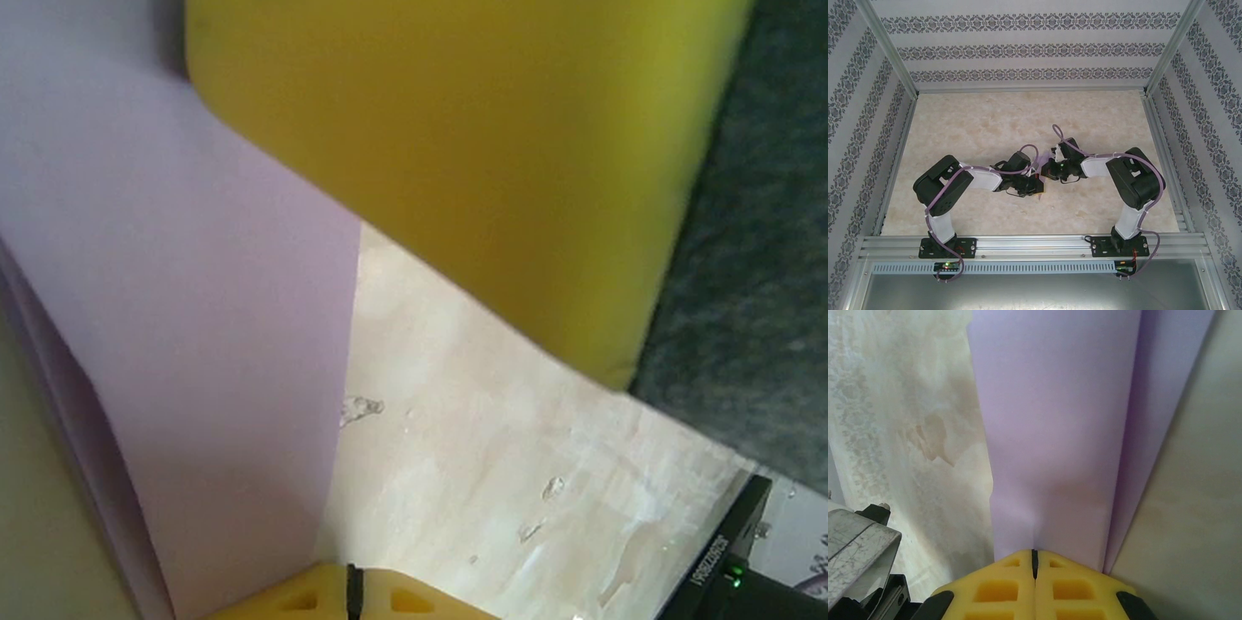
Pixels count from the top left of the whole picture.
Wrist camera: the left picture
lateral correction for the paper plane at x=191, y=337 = Left.
